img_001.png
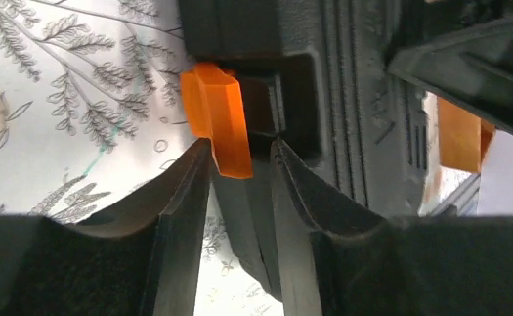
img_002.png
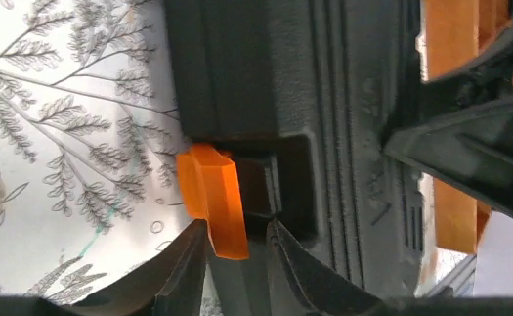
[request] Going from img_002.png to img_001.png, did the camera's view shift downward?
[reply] Yes
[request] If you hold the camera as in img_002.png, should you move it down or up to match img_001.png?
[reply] Down
